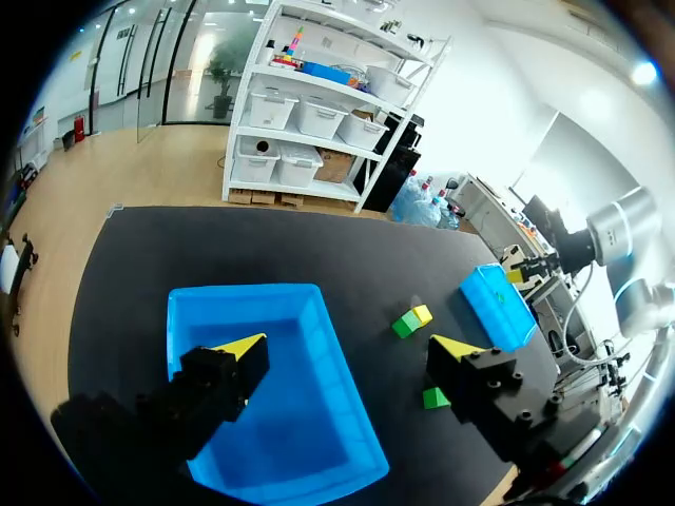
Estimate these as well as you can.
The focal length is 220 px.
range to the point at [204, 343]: 0.21 metres.
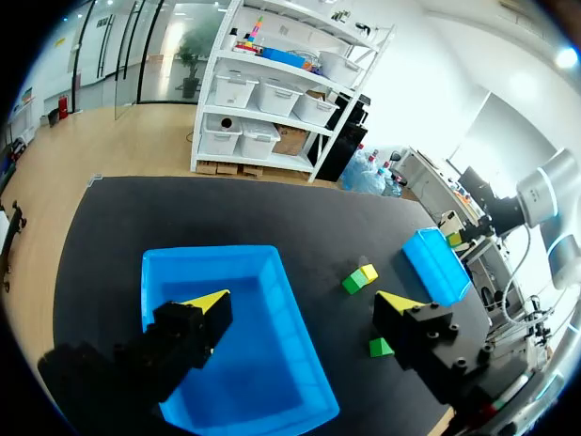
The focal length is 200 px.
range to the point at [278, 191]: 0.45 metres.
